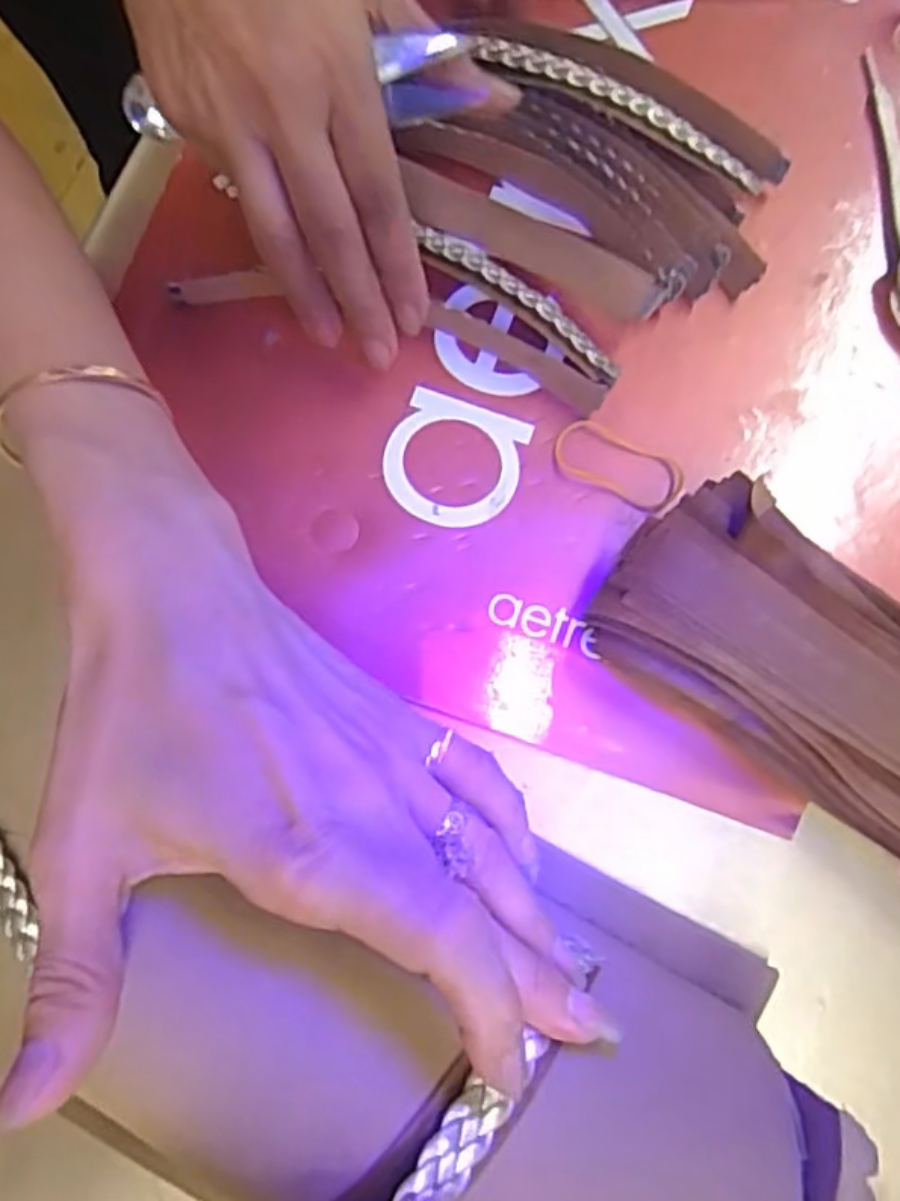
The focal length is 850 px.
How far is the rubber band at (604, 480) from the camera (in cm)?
34.4
